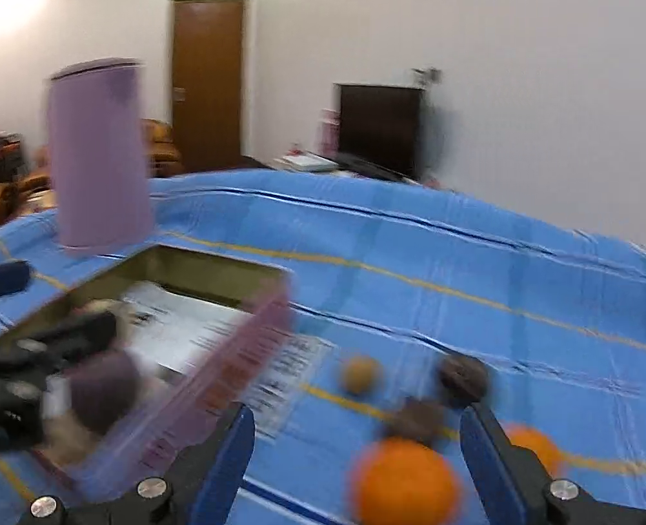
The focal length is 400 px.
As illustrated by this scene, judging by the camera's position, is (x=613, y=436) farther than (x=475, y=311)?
No

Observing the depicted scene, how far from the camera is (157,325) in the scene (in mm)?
289

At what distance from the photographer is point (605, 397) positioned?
0.211 m

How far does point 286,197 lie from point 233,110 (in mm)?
4210

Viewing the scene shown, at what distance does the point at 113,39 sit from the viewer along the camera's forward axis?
10.751 ft

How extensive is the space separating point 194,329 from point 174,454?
131 millimetres

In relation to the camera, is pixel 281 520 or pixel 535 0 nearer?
pixel 281 520

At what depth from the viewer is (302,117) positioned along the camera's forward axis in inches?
120.44

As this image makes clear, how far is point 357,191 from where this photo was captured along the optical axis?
1.447 feet

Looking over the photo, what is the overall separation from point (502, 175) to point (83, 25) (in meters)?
4.222

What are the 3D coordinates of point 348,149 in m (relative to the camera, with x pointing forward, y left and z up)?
(2.250, -0.142, 0.659)

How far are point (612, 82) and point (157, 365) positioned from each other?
142.3 cm

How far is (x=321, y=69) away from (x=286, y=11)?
40.06 inches

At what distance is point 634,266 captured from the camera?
12.16 inches

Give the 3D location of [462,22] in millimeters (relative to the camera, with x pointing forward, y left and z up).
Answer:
(1463, -589, 1095)

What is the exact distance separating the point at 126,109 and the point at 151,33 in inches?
163.85

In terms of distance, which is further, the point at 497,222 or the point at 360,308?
the point at 497,222

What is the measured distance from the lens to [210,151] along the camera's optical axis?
4265 mm

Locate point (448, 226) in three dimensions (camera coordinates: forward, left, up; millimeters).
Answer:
(388, -126, 38)

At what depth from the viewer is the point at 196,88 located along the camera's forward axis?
3914mm

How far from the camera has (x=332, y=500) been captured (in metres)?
0.159

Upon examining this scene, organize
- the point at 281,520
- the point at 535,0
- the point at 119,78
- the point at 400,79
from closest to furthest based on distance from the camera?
the point at 281,520 < the point at 119,78 < the point at 535,0 < the point at 400,79

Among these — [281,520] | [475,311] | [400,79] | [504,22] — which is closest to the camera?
[281,520]
